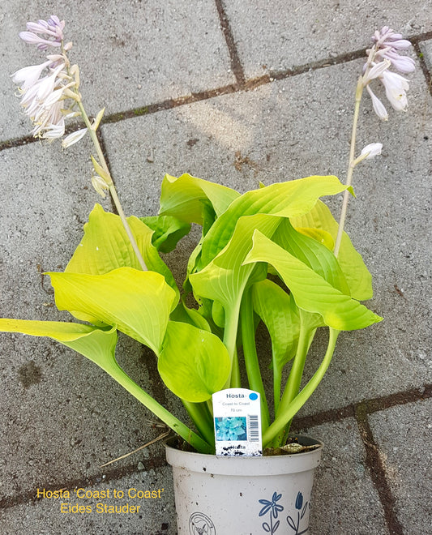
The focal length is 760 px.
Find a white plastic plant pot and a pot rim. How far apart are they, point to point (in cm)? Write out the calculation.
White plastic plant pot: at (243, 492), depth ~ 95.1 cm
Pot rim: at (245, 462), depth ~ 92.7 cm
Offset across the image ~ 4.4 cm
Depth offset = 95.1 - 92.7 = 2.4 cm
Straight-line distance = sqrt(offset across the image**2 + depth offset**2) = sqrt(4.4**2 + 2.4**2) = 5.0 cm
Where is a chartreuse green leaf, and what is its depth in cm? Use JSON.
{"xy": [233, 279], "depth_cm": 91.5}
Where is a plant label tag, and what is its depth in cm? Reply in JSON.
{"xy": [237, 422], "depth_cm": 94.3}
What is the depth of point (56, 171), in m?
1.207
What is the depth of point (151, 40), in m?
1.217
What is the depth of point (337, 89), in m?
1.194
